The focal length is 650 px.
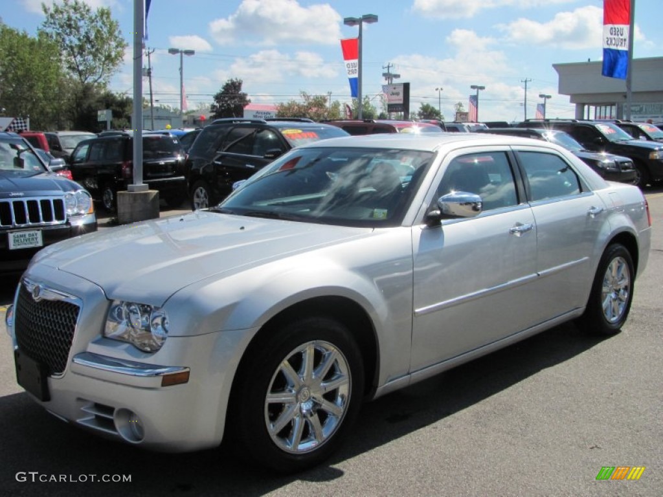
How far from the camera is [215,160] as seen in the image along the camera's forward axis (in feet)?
39.3

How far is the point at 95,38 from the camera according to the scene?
6538cm

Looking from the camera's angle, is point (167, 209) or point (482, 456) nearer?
point (482, 456)

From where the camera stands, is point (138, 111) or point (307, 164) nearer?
point (307, 164)

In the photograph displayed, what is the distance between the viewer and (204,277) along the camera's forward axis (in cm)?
283

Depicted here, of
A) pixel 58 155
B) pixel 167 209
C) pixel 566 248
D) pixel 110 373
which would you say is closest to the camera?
pixel 110 373

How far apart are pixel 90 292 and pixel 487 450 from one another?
2.12m

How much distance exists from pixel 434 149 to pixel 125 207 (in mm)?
8374

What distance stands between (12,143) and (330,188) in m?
5.70

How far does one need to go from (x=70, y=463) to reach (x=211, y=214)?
5.80 feet

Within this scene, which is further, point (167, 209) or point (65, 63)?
point (65, 63)

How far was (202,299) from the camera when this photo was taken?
107 inches

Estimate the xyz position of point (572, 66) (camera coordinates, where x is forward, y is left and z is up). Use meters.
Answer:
(52.34, -19.44, 14.73)

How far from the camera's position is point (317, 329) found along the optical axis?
10.0 feet

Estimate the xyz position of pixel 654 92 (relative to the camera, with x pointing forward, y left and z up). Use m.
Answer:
(48.75, -24.35, 11.72)

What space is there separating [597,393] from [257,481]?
7.67ft

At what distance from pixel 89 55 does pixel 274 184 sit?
226ft

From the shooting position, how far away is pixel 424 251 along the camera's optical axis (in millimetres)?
3574

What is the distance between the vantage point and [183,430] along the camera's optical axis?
271 cm

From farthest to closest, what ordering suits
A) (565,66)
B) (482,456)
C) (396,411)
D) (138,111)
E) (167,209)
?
1. (565,66)
2. (167,209)
3. (138,111)
4. (396,411)
5. (482,456)

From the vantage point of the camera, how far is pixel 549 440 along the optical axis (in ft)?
11.4

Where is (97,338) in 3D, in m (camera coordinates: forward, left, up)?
(2.82, 1.02, -0.39)

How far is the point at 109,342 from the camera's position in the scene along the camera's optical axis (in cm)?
280
